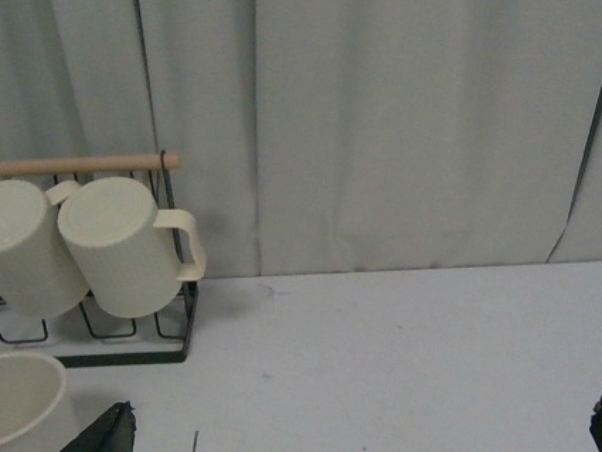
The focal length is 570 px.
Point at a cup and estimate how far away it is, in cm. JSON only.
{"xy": [114, 228], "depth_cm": 42.5}
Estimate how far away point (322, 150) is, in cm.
55.0
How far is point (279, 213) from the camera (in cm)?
59.6
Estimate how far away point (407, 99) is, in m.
0.524
